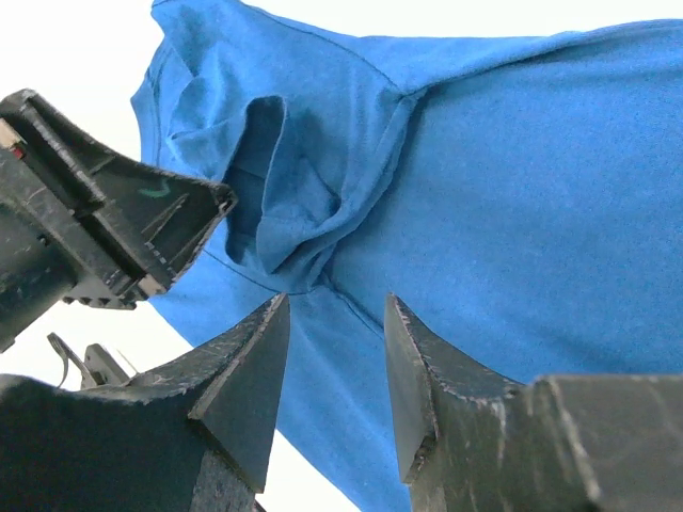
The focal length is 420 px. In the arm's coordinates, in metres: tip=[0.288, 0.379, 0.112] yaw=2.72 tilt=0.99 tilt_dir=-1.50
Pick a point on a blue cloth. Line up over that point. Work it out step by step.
Blue cloth: pixel (489, 180)
Going straight down, the gripper lands at: (444, 281)
Error right in the image: about 0.023 m
Error up in the image: about 0.051 m
Image right, in the arm's axes = (cos(yaw), sin(yaw)) = (cos(2.72), sin(2.72)) = (-0.912, 0.409)
Image up, in the arm's axes = (-sin(yaw), cos(yaw)) = (-0.409, -0.912)
Move = error right * image right + error up * image up = 0.023 * (-0.912, 0.409) + 0.051 * (-0.409, -0.912) = (-0.042, -0.037) m
Goal = tip + move = (0.288, 0.379) + (-0.042, -0.037) = (0.246, 0.342) m
Length of the move = sqrt((-0.042)^2 + (-0.037)^2) = 0.056 m
Lined up to begin with (within 0.02 m)? 0.056 >= 0.02, so no
